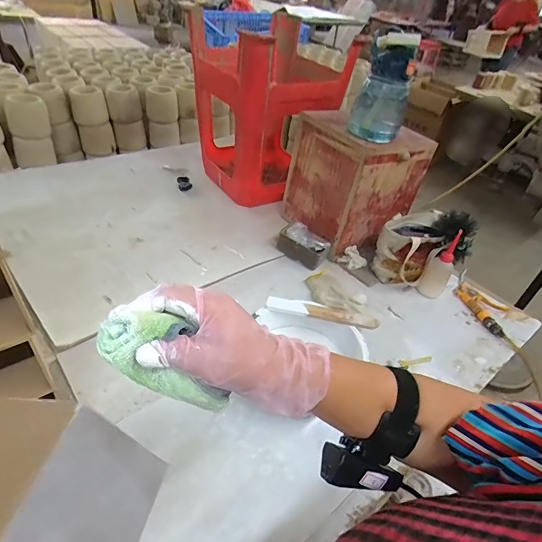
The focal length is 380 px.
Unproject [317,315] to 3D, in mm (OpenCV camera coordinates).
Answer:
(88, 84, 704)

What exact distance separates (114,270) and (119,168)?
500 millimetres

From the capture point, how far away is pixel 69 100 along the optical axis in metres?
1.558

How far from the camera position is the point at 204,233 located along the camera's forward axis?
1.019 metres

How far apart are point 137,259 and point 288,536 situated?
0.639 metres

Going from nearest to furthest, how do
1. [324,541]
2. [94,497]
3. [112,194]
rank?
1. [94,497]
2. [324,541]
3. [112,194]

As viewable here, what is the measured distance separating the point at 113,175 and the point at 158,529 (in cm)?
99.9

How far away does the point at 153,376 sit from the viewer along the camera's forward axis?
0.855 feet

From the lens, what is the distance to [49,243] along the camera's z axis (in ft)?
3.052

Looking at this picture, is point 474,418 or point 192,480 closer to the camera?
point 474,418

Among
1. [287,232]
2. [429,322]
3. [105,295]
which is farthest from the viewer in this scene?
[287,232]

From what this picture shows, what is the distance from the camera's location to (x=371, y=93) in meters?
0.822

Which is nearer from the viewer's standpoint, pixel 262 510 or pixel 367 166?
pixel 262 510

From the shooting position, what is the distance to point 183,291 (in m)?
0.273

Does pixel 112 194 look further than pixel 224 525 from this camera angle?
Yes

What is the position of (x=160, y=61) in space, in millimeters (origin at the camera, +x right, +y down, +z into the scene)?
(-627, -1192, 2151)

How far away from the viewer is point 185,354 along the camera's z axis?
25.7 cm

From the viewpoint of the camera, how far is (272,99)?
3.686 ft

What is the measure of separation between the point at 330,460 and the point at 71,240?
86.2 cm

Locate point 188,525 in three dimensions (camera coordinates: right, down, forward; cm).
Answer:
(-11.1, 34.2, 50.6)

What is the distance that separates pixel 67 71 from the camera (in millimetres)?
1752

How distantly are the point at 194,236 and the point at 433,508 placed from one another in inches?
33.08

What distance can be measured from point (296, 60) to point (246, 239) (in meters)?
0.642
